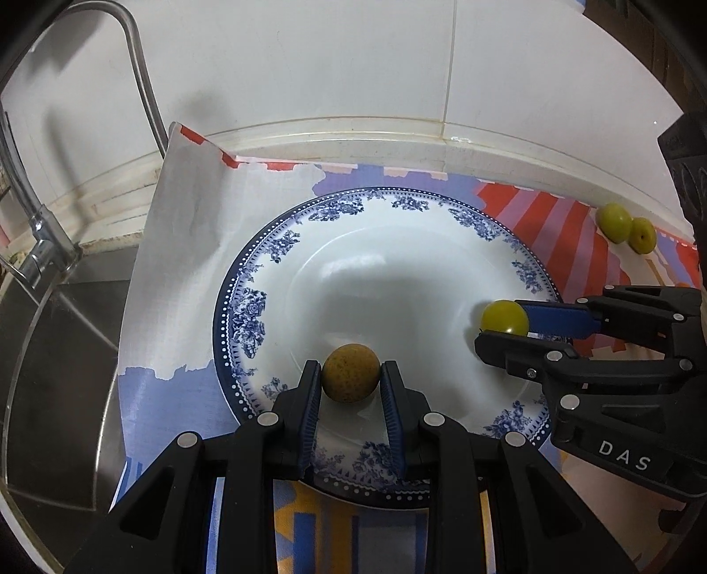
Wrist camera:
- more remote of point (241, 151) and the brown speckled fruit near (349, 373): Point (241, 151).
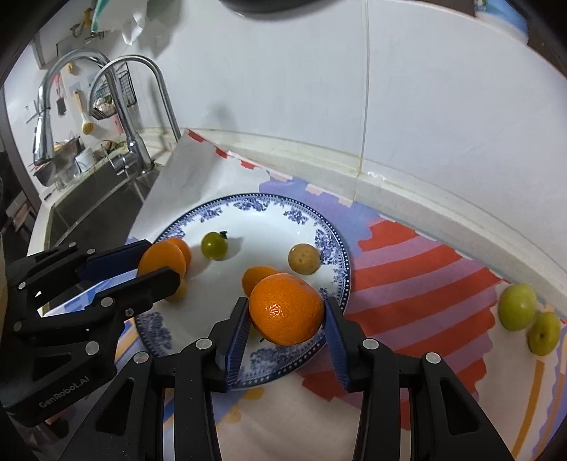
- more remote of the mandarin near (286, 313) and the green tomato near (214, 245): The green tomato.
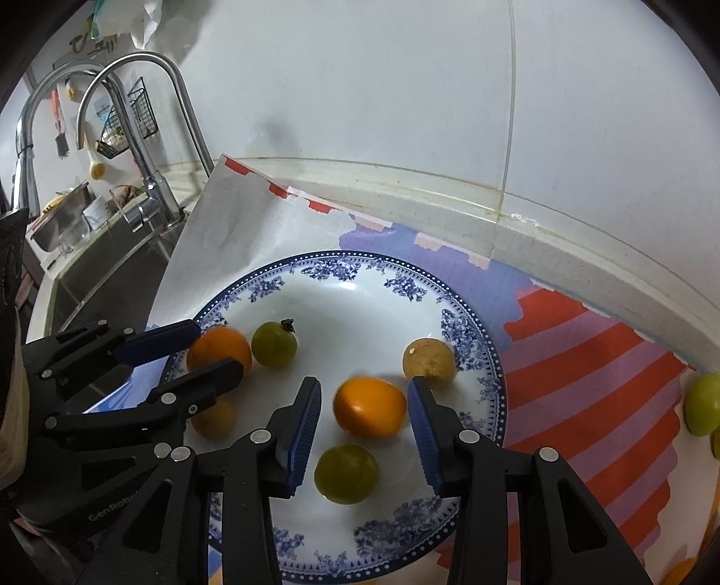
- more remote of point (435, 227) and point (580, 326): Point (435, 227).
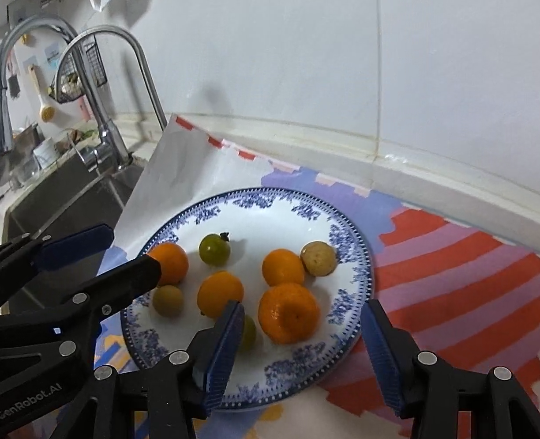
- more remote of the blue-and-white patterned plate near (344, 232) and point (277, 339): The blue-and-white patterned plate near (344, 232).
